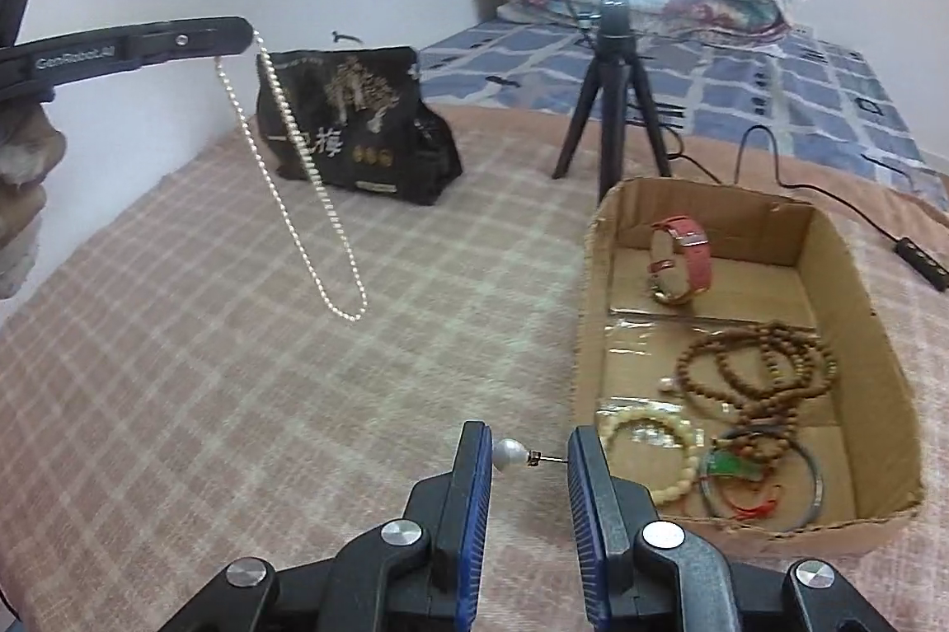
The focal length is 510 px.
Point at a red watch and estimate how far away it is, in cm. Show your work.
Location: (680, 246)
Endpoints: (680, 215), (680, 304)
Apparent size = 304 − 215 = 89 px
Actual size ≈ 5.8 cm
Depth = focal length × actual size ÷ apparent size = 510 × 5.8 ÷ 89 = 33.2 cm
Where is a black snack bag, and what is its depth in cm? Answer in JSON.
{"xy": [364, 119], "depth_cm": 44.8}
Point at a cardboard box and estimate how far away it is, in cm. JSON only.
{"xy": [781, 261], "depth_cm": 37.3}
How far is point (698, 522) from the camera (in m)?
0.169
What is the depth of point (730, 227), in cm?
37.1
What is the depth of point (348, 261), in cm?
40.6
